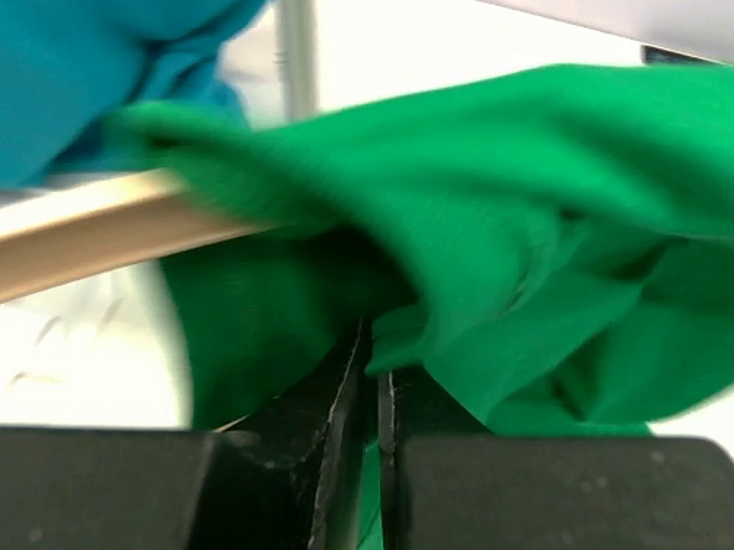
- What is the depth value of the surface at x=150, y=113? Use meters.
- 0.093 m.
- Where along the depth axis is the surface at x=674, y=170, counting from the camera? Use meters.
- 0.101 m.
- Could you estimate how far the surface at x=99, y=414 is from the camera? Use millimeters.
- 417 mm.
